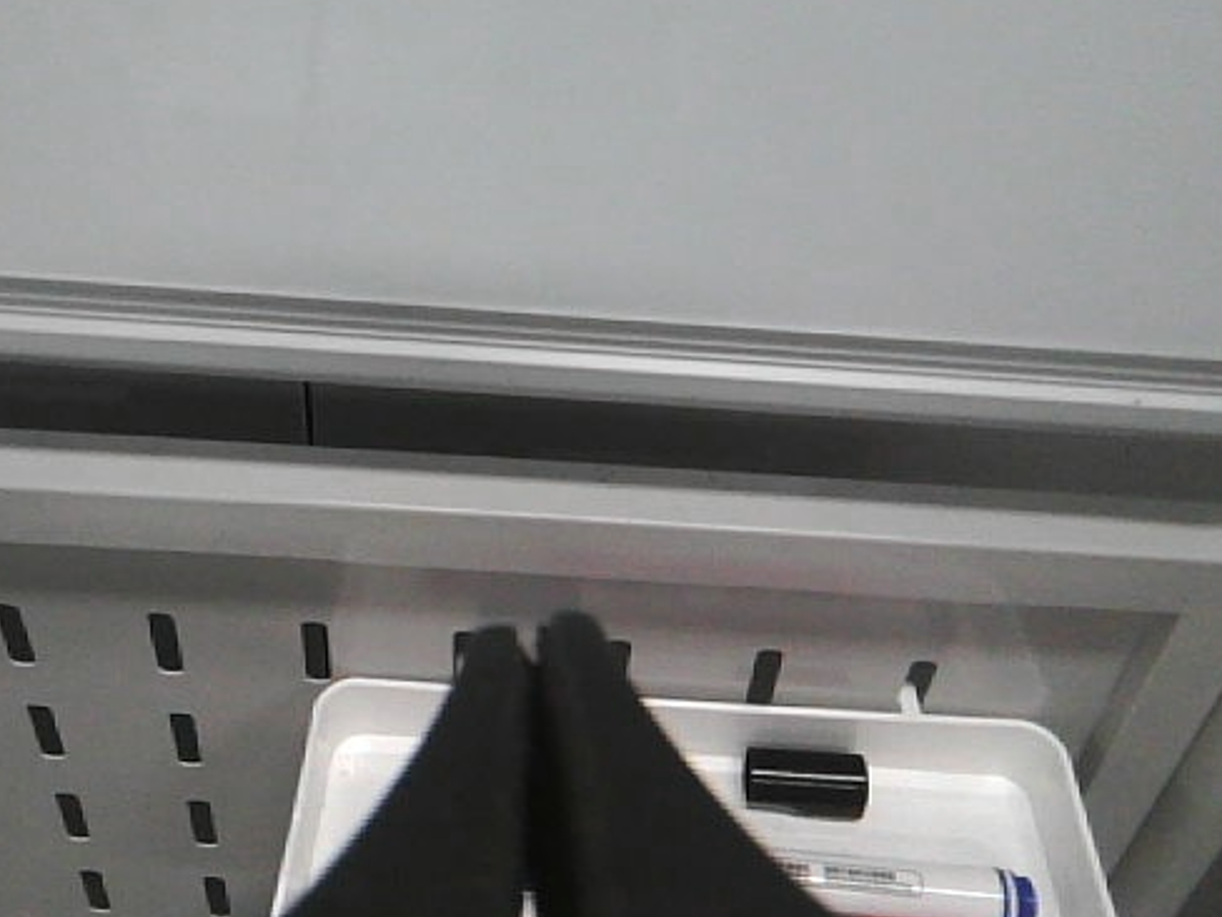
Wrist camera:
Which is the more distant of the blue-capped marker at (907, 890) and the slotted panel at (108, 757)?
the slotted panel
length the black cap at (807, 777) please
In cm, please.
3.3cm
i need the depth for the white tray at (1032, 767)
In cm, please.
33.0cm
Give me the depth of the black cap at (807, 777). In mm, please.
330mm
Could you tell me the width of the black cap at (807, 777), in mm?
17mm
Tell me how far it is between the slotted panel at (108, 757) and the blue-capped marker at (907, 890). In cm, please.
23.3cm
